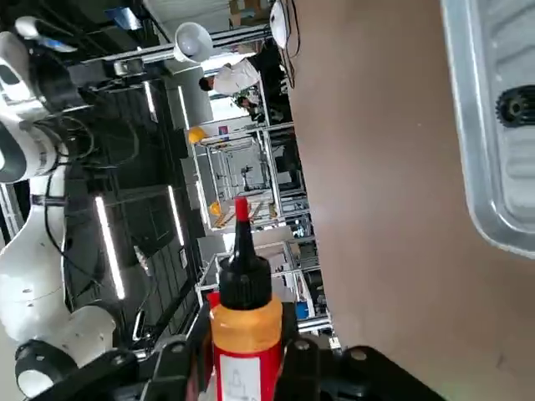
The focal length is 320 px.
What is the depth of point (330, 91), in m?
0.61
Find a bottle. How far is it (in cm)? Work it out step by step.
Location: (247, 317)
Edge pixels: (220, 299), (278, 299)
Apparent span = 278 - 220 = 58 px
Physical span ≈ 2.4 cm
Distance = focal length × physical span / apparent span = 320 × 2.4 / 58 = 13.2 cm
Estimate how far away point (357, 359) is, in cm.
9.8
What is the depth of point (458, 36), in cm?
21.3
